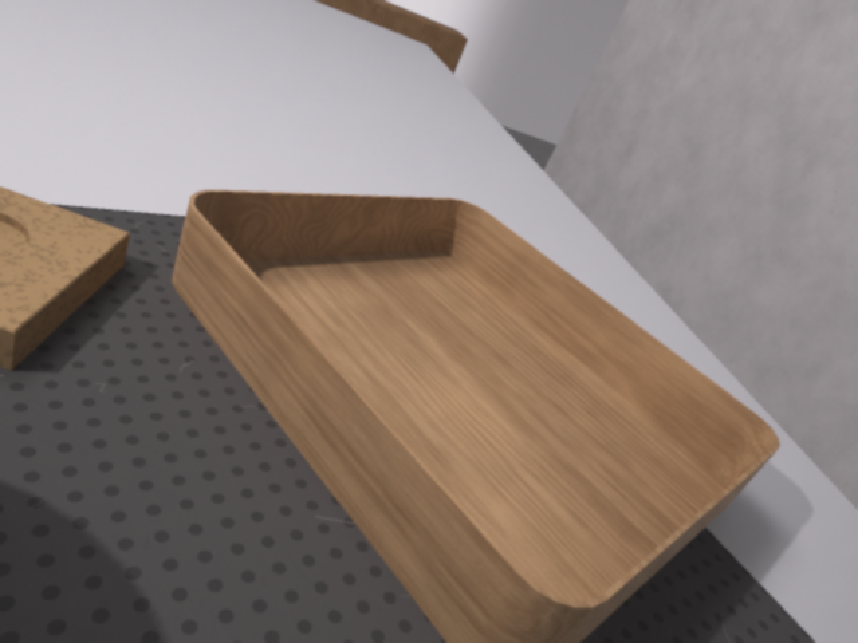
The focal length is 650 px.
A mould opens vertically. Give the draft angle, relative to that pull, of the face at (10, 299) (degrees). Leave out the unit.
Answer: 90
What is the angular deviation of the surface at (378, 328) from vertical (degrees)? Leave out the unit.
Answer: 90
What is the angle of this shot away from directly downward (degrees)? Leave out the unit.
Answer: 62
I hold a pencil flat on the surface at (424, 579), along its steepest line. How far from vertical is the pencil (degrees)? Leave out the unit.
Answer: 0
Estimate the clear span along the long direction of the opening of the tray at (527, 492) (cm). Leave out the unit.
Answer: 19
